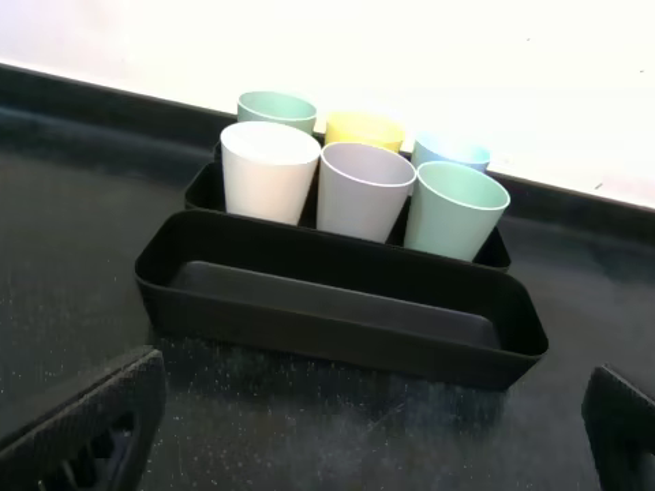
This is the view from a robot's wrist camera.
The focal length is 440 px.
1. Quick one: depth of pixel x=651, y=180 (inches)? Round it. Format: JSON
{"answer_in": 19}
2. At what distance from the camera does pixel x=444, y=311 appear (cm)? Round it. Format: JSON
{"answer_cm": 35}
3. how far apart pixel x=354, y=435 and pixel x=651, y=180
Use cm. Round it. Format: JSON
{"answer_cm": 46}
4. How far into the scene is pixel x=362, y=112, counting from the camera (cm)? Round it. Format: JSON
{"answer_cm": 43}
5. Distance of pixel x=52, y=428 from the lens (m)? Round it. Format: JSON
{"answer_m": 0.07}
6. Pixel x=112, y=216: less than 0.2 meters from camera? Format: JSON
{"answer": false}
